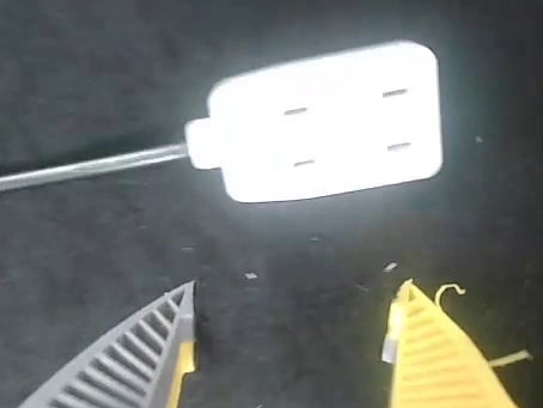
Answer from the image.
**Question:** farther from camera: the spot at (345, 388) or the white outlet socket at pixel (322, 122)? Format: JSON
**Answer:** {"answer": "spot at (345, 388)"}

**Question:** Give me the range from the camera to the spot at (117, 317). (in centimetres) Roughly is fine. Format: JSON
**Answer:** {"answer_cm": 16}

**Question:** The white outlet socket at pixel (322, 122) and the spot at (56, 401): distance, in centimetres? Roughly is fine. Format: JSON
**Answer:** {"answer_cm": 8}

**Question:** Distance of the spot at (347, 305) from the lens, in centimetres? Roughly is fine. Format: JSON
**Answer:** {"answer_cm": 16}

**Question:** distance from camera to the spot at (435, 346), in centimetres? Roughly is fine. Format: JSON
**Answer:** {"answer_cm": 10}

